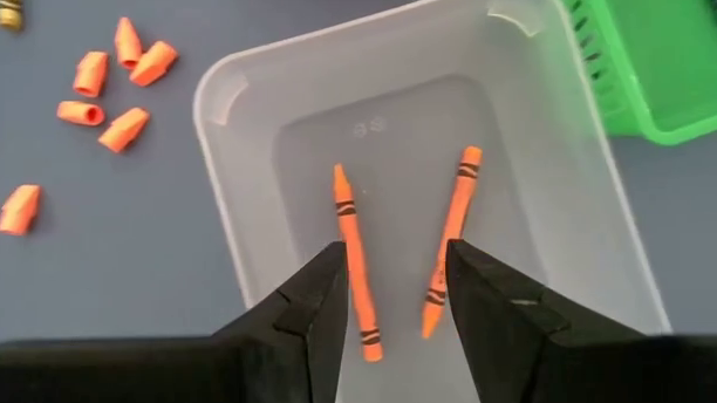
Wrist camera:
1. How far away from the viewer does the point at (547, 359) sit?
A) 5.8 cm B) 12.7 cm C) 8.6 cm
A) 5.8 cm
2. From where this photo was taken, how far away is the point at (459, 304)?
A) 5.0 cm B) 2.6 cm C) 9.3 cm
C) 9.3 cm
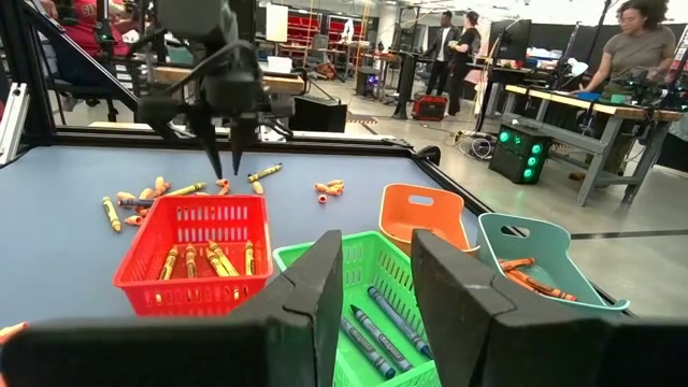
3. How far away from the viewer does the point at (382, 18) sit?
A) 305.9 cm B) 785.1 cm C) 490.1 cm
C) 490.1 cm
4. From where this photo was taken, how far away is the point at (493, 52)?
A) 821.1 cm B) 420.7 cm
B) 420.7 cm
